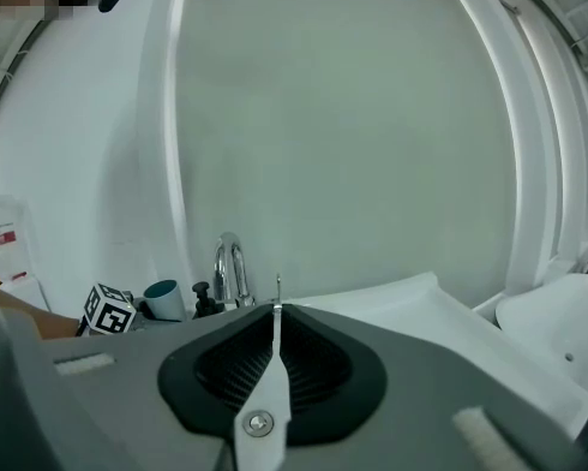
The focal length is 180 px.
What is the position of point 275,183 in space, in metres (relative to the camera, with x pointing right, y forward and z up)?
(-0.053, 0.506, 0.150)

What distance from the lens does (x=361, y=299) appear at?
0.507 m

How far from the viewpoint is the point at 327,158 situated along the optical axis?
0.496m

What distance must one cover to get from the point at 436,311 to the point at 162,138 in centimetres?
98.9

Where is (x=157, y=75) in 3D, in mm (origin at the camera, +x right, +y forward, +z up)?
(-468, 389, 549)

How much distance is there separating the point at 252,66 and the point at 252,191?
0.418 m

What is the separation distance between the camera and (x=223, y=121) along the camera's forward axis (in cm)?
46.4

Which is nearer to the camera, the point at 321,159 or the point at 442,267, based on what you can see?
the point at 321,159

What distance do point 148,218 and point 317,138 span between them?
571 millimetres

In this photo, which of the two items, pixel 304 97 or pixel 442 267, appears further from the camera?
pixel 442 267

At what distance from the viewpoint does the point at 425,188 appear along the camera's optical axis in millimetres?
521

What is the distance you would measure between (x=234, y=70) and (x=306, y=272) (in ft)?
2.276

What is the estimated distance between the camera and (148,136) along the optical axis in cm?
41.9

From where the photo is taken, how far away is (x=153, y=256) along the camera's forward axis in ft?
1.610

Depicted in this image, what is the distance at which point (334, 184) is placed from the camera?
512 millimetres

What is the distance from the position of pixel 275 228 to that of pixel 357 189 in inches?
10.64

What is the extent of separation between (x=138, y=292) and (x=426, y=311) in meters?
0.921

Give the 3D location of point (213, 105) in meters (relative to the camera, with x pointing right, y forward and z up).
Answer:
(-0.250, 0.452, 0.405)

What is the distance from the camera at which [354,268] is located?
1.844 ft

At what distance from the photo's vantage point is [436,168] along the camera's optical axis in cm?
51.1
